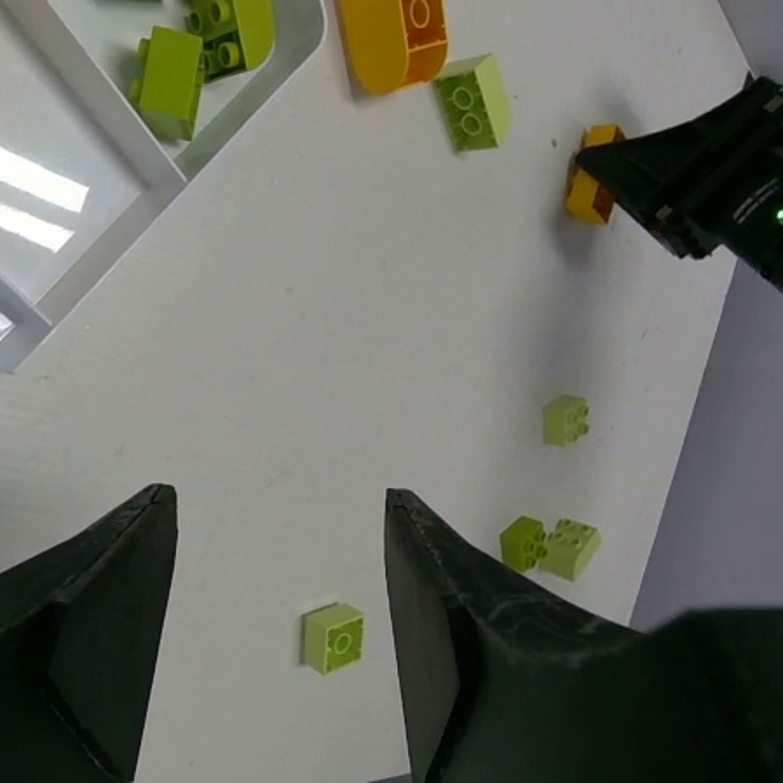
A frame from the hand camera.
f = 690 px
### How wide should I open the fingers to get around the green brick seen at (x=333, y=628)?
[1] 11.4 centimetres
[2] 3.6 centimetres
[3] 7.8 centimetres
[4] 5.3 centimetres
[2]

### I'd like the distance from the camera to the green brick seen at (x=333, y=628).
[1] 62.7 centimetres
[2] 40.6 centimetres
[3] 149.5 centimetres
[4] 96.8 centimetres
[2]

